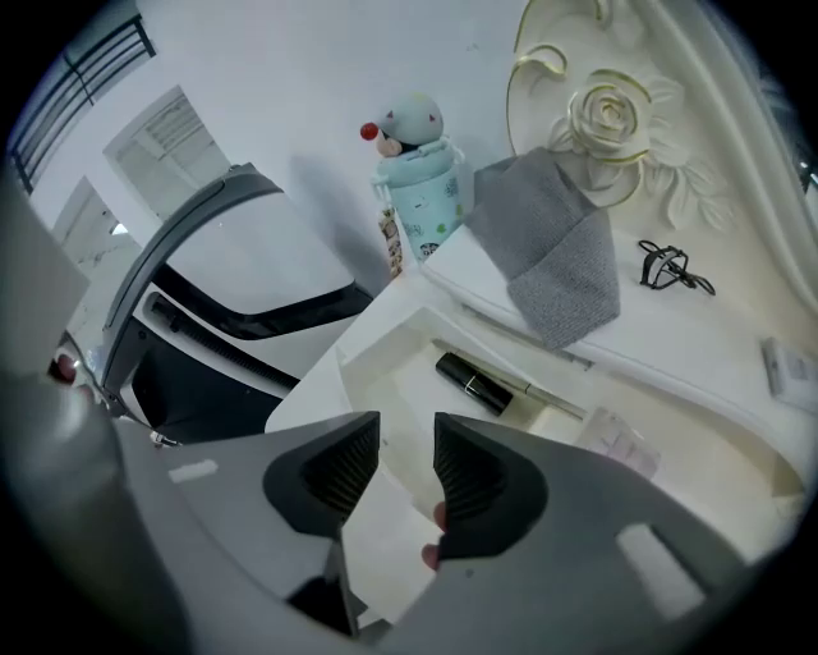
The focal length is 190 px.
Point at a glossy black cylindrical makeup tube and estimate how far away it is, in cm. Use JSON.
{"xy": [473, 383], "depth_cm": 16.1}
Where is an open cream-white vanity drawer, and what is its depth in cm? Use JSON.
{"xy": [382, 343], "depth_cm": 18.3}
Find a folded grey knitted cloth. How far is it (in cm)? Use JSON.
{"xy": [548, 255], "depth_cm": 10.7}
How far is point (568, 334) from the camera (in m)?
0.093
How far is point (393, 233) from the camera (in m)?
0.236
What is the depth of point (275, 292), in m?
0.338
